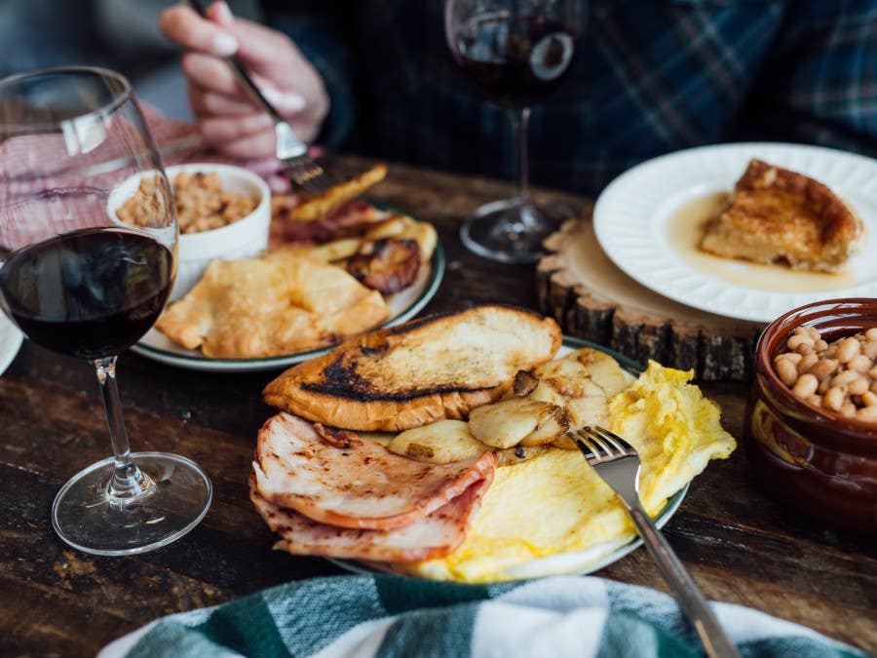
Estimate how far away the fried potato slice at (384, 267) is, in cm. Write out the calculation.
Edge pixels: (346, 267), (421, 267)
True size ~ 4.5 cm
Apparent size = 421 - 346 = 75 px
Focal length ~ 1150 px
Depth = focal length * true size / apparent size = 1150 * 4.5 / 75 = 69.0 cm
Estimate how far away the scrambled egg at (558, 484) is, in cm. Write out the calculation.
Edge pixels: (420, 576), (691, 371)
True size ~ 14.8 cm
Apparent size = sqrt((691 - 420)**2 + (576 - 371)**2) = 340 px
Depth = focal length * true size / apparent size = 1150 * 14.8 / 340 = 50.1 cm
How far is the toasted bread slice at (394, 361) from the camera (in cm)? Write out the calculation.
Edge pixels: (268, 404), (562, 335)
True size ~ 15.0 cm
Apparent size = sqrt((562 - 268)**2 + (404 - 335)**2) = 302 px
Depth = focal length * true size / apparent size = 1150 * 15.0 / 302 = 57.1 cm
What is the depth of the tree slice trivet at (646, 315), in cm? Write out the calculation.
Edge pixels: (544, 243), (749, 378)
True size ~ 13.6 cm
Apparent size = sqrt((749 - 544)**2 + (378 - 243)**2) = 245 px
Depth = focal length * true size / apparent size = 1150 * 13.6 / 245 = 63.8 cm
